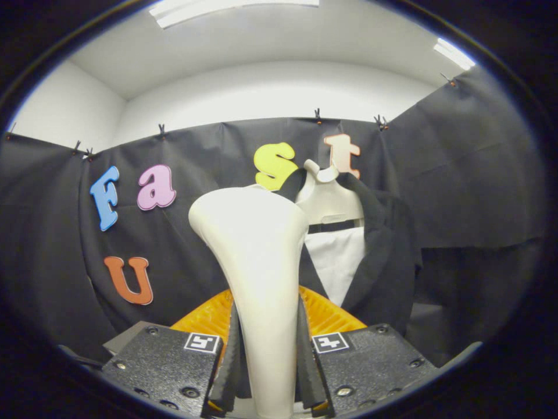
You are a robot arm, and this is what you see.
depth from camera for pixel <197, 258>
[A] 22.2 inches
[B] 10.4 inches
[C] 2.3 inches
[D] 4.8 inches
A
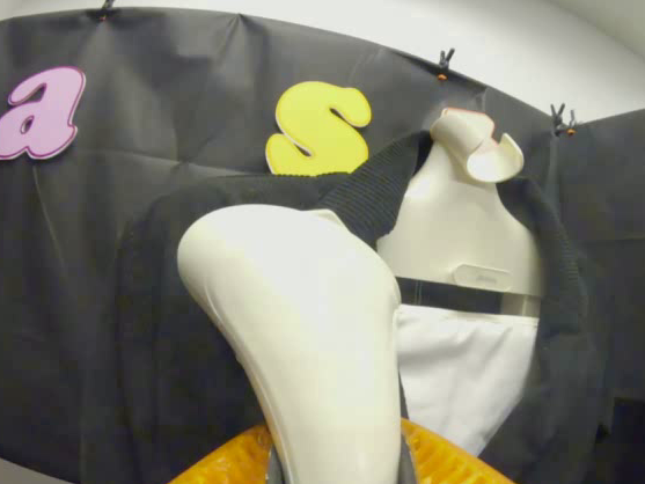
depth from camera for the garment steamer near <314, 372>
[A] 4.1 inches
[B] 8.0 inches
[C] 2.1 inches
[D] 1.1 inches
A
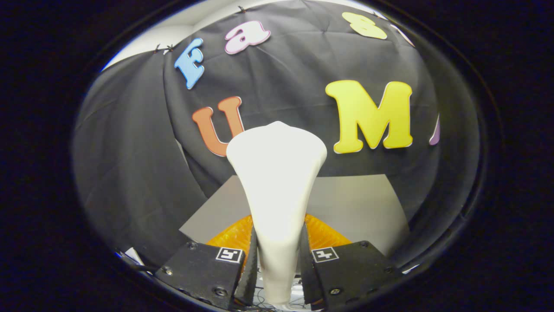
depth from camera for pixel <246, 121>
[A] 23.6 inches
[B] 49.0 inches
A
